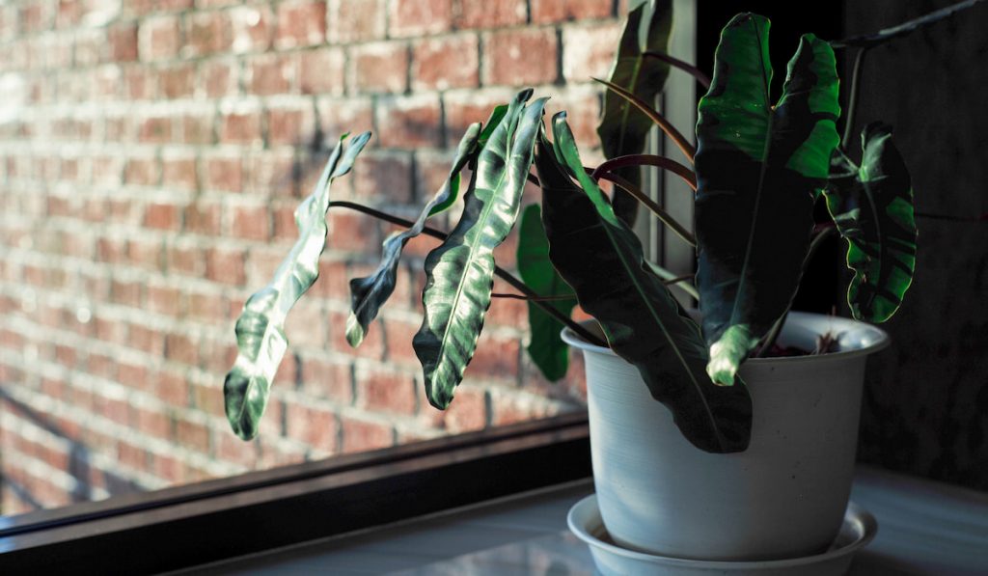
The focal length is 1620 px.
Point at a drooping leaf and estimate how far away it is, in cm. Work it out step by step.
Position in the image: (757, 182)
Opposite edges: (728, 384), (767, 19)
Size in the image = √((767 - 728)² + (384 - 19)²) = 367 px
True size ≈ 19.5 cm
Depth = focal length × true size / size in the image = 1620 × 19.5 / 367 = 86.1 cm
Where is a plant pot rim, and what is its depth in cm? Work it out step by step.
Position in the image: (839, 325)
Opposite edges: (564, 340), (888, 340)
Size in the image = 888 - 564 = 324 px
True size ≈ 21.5 cm
Depth = focal length × true size / size in the image = 1620 × 21.5 / 324 = 107.5 cm
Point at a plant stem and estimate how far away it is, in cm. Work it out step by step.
Position in the image: (497, 269)
Opposite edges: (331, 202), (606, 342)
Size in the image = √((606 - 331)² + (342 - 202)²) = 309 px
True size ≈ 20.3 cm
Depth = focal length × true size / size in the image = 1620 × 20.3 / 309 = 106.4 cm
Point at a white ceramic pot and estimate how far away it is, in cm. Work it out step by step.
Position in the image: (732, 484)
Opposite edges: (599, 493), (857, 416)
Size in the image = √((857 - 599)² + (493 - 416)²) = 269 px
True size ≈ 16.7 cm
Depth = focal length × true size / size in the image = 1620 × 16.7 / 269 = 100.6 cm
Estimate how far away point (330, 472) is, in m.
1.25
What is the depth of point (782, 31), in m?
1.38
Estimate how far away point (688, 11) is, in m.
1.37
